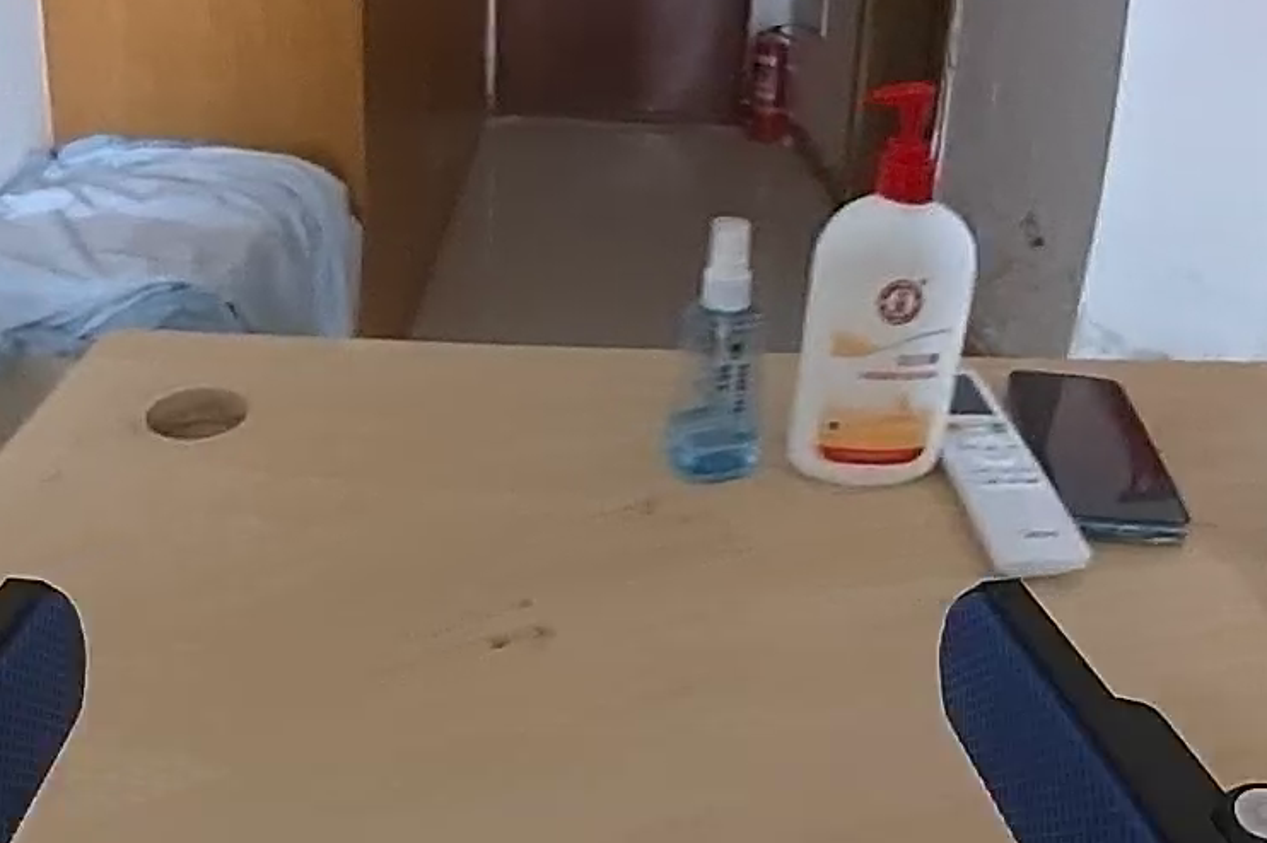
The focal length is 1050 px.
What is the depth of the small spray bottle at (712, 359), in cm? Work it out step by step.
Physical span ≈ 12.8 cm
Endpoints: (712, 222), (712, 480)
Span in the image = 480 - 222 = 258 px
Depth = focal length × physical span / span in the image = 1050 × 12.8 / 258 = 52.1 cm
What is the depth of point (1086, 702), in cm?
8.1
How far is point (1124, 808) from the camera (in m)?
0.07
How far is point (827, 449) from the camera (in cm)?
49.5
